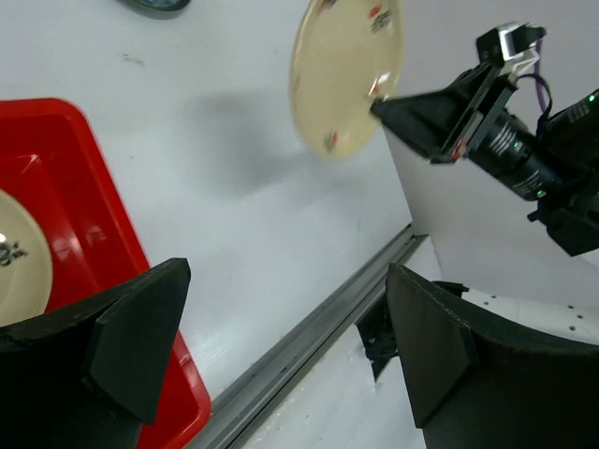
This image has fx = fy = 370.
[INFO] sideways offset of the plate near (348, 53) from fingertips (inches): 2 to the right
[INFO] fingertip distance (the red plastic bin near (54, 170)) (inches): 11
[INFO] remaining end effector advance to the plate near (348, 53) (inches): 9
